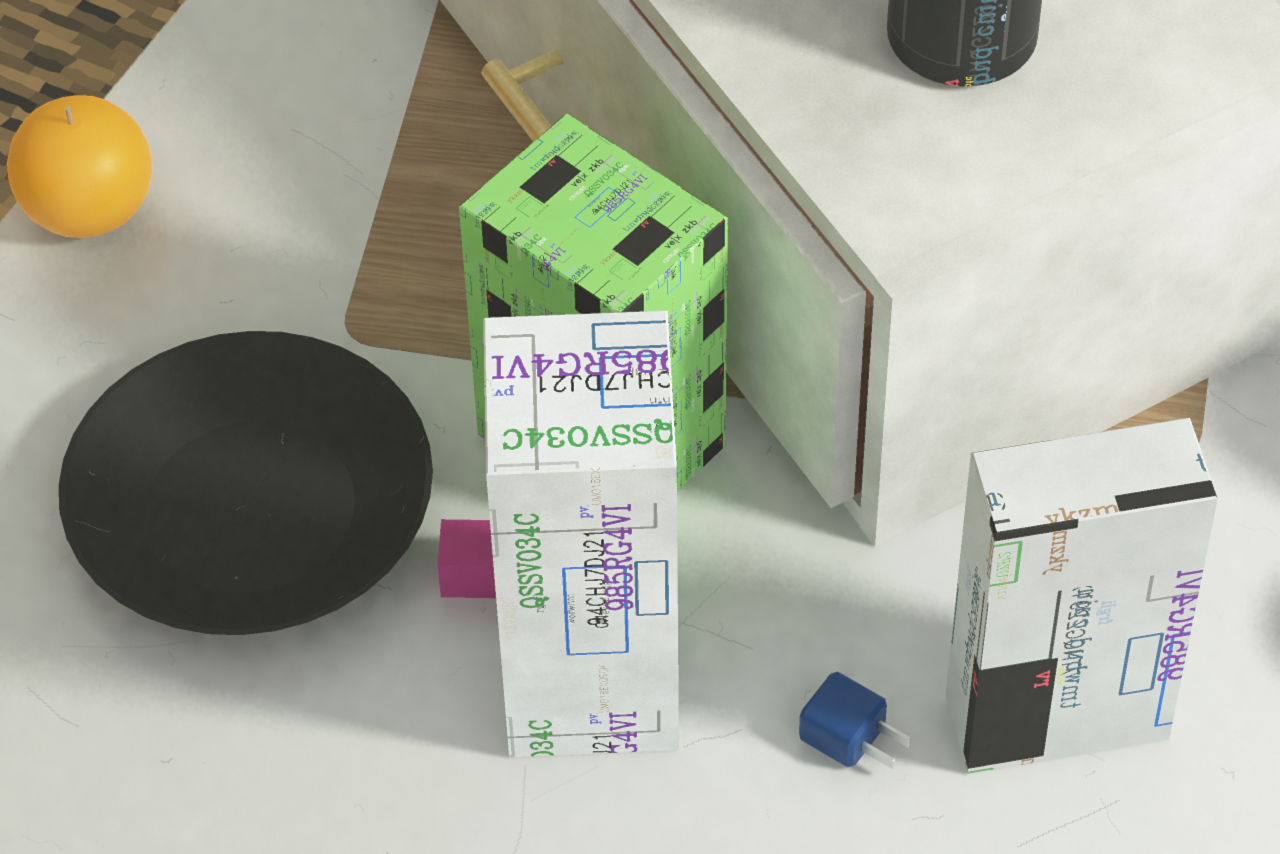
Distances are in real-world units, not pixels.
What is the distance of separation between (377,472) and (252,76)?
0.851 feet

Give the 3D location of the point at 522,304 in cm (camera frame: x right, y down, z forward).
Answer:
(-5.0, -5.2, 152.7)

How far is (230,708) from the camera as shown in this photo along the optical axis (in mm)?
1556

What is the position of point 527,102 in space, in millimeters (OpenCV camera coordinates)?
(-51, -148, 1636)

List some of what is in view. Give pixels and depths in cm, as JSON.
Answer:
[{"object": "block", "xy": [466, 559], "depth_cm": 157.0}]

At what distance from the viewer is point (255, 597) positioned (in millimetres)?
1582

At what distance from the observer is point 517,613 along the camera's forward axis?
57.06 inches

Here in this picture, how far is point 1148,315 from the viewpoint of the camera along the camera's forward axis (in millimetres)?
1583

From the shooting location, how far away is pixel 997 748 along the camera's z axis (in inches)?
59.76

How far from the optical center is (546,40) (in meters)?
1.665

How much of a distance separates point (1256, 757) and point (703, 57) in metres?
0.382

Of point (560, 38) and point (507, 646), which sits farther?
point (560, 38)

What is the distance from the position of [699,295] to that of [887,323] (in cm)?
9.2

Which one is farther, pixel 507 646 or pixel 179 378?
pixel 179 378

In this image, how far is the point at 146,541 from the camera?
1.603 meters

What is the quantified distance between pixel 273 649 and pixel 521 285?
0.658ft

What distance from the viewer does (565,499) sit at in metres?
1.387
